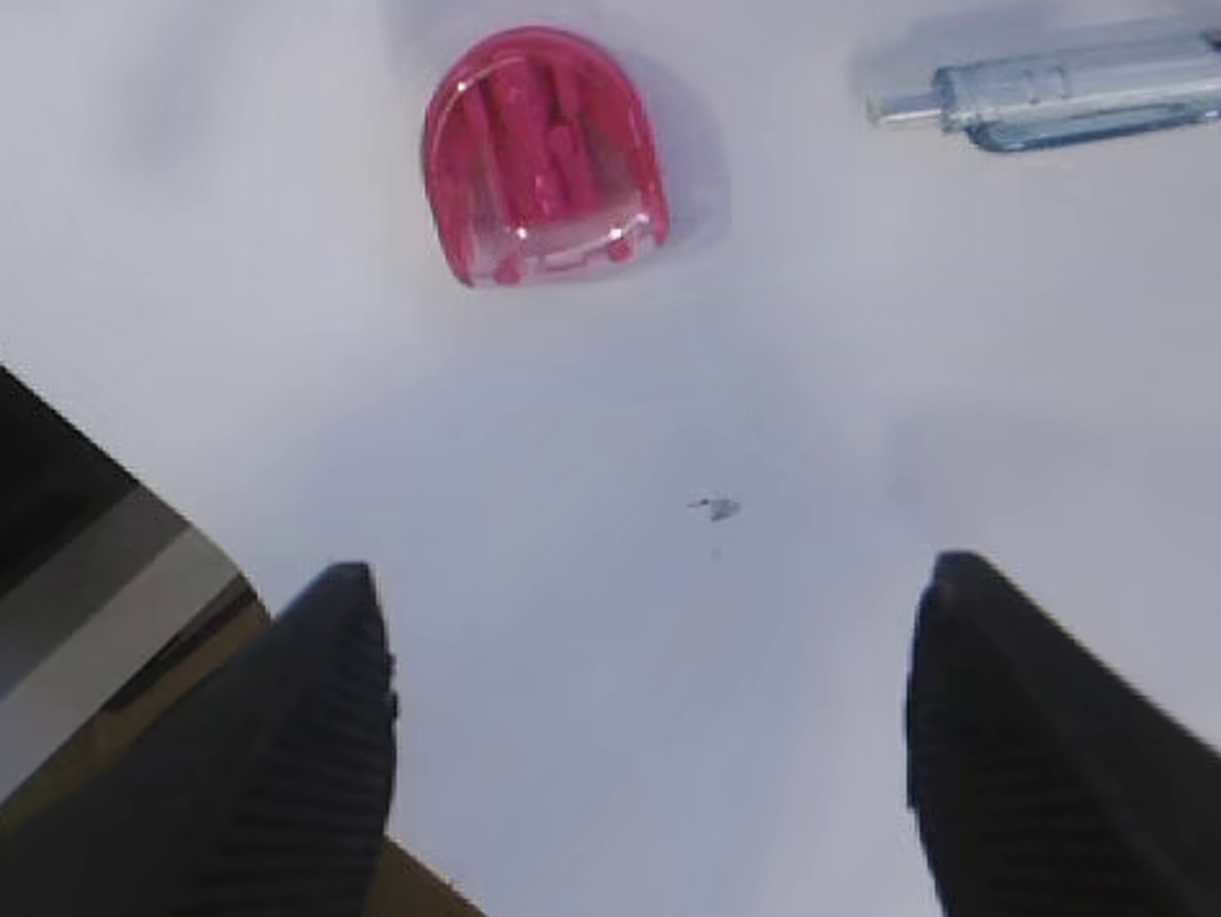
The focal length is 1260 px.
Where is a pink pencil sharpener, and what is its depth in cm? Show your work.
Pixel: (542, 173)
Endpoints: (511, 33), (564, 277)
Apparent size = √((564 − 511)² + (277 − 33)²) = 250 px
Actual size ≈ 3.9 cm
Depth = focal length × actual size / apparent size = 1260 × 3.9 / 250 = 19.7 cm
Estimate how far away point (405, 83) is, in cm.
20.9
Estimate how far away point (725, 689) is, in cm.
24.5
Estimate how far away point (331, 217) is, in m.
0.21
